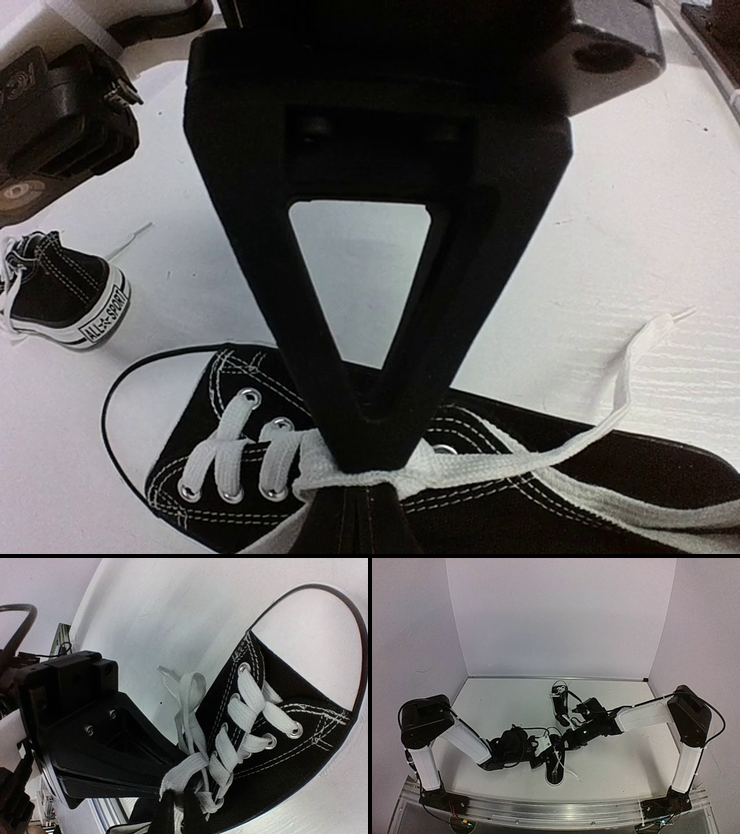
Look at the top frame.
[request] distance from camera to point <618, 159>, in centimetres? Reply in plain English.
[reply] Relative to the camera, point <618, 159> sits at a depth of 19.6 cm.
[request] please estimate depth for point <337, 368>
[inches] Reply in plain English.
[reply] In camera coordinates, point <337, 368> has a depth of 2.6 in.
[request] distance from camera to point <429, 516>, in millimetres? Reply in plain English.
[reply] The z-distance from the camera to point <429, 516> is 90 mm.
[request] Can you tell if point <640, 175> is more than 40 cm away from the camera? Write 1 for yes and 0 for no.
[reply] 0
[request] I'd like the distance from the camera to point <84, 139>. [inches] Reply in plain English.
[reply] In this image, the depth of point <84, 139> is roughly 2.8 in.
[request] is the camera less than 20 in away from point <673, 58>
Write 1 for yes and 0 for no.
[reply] 1
